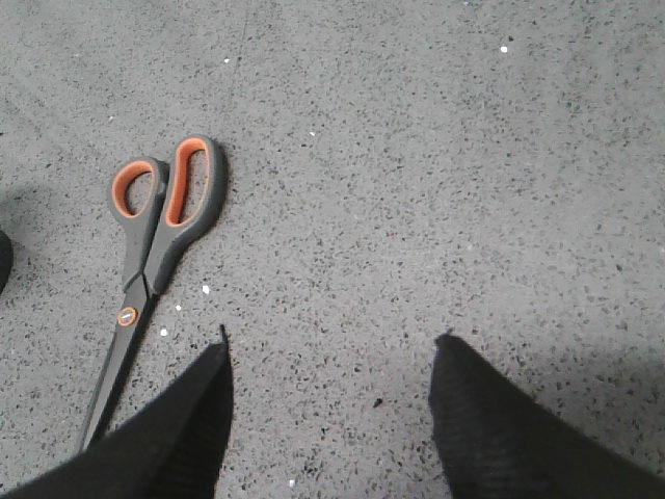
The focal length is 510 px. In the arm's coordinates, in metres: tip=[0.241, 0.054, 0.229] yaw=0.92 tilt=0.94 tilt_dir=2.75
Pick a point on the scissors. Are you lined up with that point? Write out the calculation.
Scissors: pixel (156, 231)
Spot straight below the gripper: (432, 448)
Offset right in the image ≈ -0.141 m
Offset up in the image ≈ 0.125 m
Image right, in the arm's axes = (cos(yaw), sin(yaw)) = (cos(0.92), sin(0.92)) = (0.606, 0.796)
Image up, in the arm's axes = (-sin(yaw), cos(yaw)) = (-0.796, 0.606)
Move = offset right × image right + offset up × image up = -0.141 × (0.606, 0.796) + 0.125 × (-0.796, 0.606) = (-0.185, -0.036) m
Goal = tip + move = (0.241, 0.054) + (-0.185, -0.036) = (0.056, 0.018) m
Length of the move = √((-0.185)² + (-0.036)²) = 0.188 m
Lined up (within 0.02 m)? 0.188 ≥ 0.02, so no
